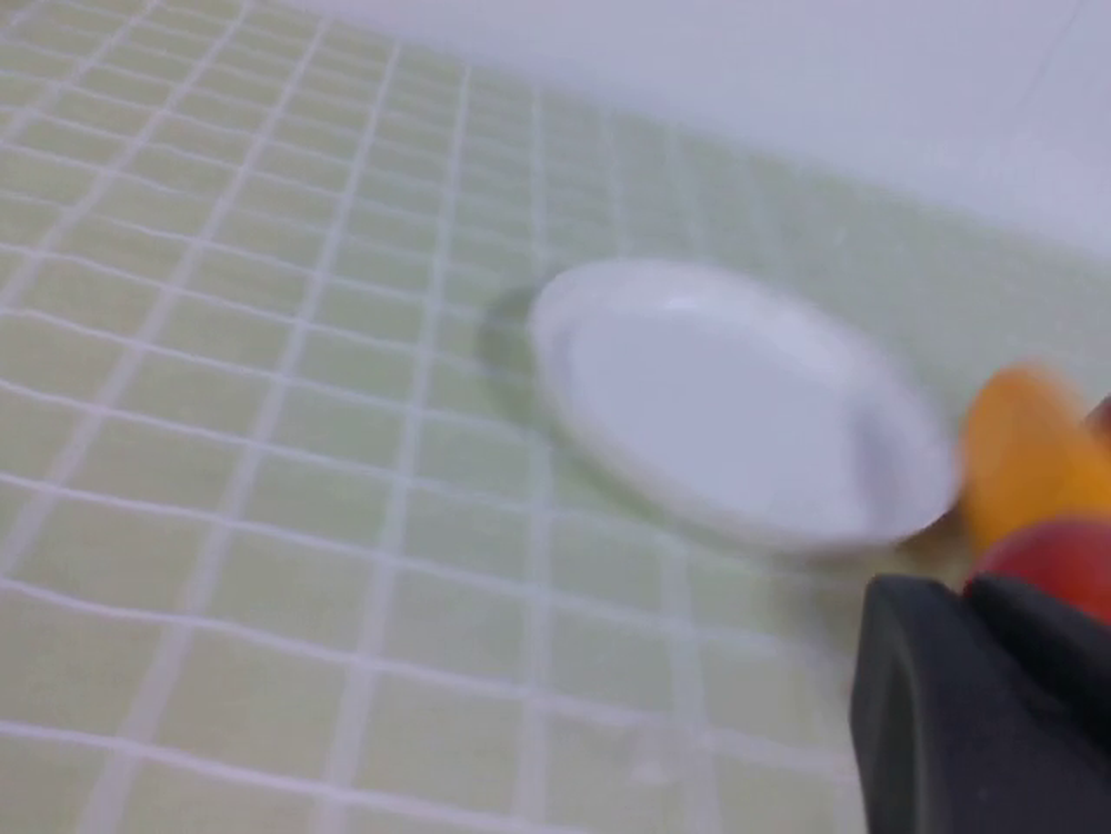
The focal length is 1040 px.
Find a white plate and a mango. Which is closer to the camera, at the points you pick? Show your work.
White plate: pixel (729, 400), depth ≈ 45.0 cm
Mango: pixel (1025, 459), depth ≈ 39.4 cm
Comparison: 39.4 < 45.0
Answer: mango
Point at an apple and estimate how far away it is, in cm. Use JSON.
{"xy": [1059, 556], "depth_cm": 31.9}
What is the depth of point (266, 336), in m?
0.392
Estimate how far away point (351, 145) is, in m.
0.553
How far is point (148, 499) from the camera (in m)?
0.308
